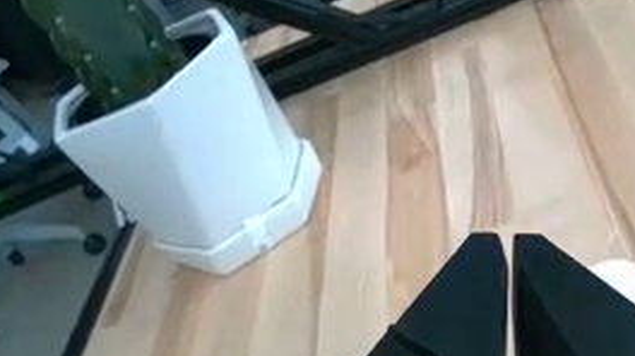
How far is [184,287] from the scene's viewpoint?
0.582m

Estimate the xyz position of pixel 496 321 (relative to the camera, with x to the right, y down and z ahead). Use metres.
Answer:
(0.018, 0.014, 0.077)

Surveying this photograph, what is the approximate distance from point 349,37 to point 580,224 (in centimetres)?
34.9

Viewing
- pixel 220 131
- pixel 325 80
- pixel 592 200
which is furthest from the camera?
pixel 325 80

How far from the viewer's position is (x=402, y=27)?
27.65 inches

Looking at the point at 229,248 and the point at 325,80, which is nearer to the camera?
the point at 229,248

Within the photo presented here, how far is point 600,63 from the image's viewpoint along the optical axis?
0.535 metres

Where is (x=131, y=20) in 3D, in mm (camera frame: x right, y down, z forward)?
(-113, -99, 509)

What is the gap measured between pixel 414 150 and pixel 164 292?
0.674 feet

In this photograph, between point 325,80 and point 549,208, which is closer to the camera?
point 549,208

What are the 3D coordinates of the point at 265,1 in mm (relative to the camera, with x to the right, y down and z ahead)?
(-43, -155, 698)

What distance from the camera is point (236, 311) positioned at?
0.529 meters

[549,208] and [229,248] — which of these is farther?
[229,248]

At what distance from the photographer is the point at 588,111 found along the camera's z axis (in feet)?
1.643

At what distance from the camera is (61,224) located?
2.790 m

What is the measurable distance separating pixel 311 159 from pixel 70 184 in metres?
0.334

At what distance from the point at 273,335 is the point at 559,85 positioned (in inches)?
10.27

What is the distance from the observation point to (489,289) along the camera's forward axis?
0.084 meters

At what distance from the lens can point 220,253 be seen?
55.6 cm

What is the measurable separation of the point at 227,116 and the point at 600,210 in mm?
242

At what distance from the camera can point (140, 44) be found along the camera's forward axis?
51.8 cm

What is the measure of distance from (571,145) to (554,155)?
0.041 feet

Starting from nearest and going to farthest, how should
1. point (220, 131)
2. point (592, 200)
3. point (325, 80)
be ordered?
point (592, 200)
point (220, 131)
point (325, 80)
